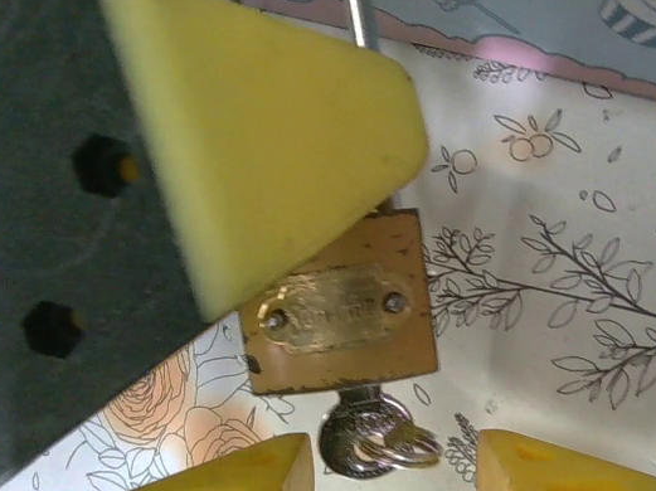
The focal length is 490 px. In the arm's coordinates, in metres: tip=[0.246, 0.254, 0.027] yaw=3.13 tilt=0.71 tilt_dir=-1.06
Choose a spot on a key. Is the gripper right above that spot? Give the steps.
Key: at (360, 437)
Going straight down, the gripper lands at: (395, 456)
Error right in the picture ≈ -0.002 m
Error up in the picture ≈ 0.005 m
Picture right, in the arm's axes = (cos(yaw), sin(yaw)) = (cos(3.13), sin(3.13)) = (-1.000, 0.012)
Picture up, in the arm's axes = (-sin(yaw), cos(yaw)) = (-0.012, -1.000)
Move = error right * picture right + error up * picture up = -0.002 * (-1.000, 0.012) + 0.005 * (-0.012, -1.000) = (0.002, -0.005) m
New position = tip + move = (0.246, 0.254) + (0.002, -0.005) = (0.248, 0.249) m
Length of the move = sqrt(0.002^2 + (-0.005)^2) = 0.005 m
Lined up (within 0.02 m)? 0.005 < 0.02, so yes
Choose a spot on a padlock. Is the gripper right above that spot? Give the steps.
Padlock: at (343, 301)
Going straight down, the gripper lands at: (395, 456)
Error right in the picture ≈ 0.004 m
Error up in the picture ≈ 0.027 m
Picture right, in the arm's axes = (cos(yaw), sin(yaw)) = (cos(3.13), sin(3.13)) = (-1.000, 0.012)
Picture up, in the arm's axes = (-sin(yaw), cos(yaw)) = (-0.012, -1.000)
Move = error right * picture right + error up * picture up = 0.004 * (-1.000, 0.012) + 0.027 * (-0.012, -1.000) = (-0.004, -0.027) m
New position = tip + move = (0.246, 0.254) + (-0.004, -0.027) = (0.242, 0.227) m
Length of the move = sqrt((-0.004)^2 + (-0.027)^2) = 0.027 m
Lined up (within 0.02 m)? 0.027 >= 0.02, so no
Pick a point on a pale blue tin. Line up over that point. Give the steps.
Pale blue tin: at (549, 10)
Going straight down, the gripper lands at: (395, 456)
Error right in the picture ≈ 0.033 m
Error up in the picture ≈ 0.091 m
Picture right, in the arm's axes = (cos(yaw), sin(yaw)) = (cos(3.13), sin(3.13)) = (-1.000, 0.012)
Picture up, in the arm's axes = (-sin(yaw), cos(yaw)) = (-0.012, -1.000)
Move = error right * picture right + error up * picture up = 0.033 * (-1.000, 0.012) + 0.091 * (-0.012, -1.000) = (-0.034, -0.091) m
New position = tip + move = (0.246, 0.254) + (-0.034, -0.091) = (0.212, 0.163) m
Length of the move = sqrt((-0.034)^2 + (-0.091)^2) = 0.097 m
Lined up already (within 0.02 m)? 0.097 >= 0.02, so no
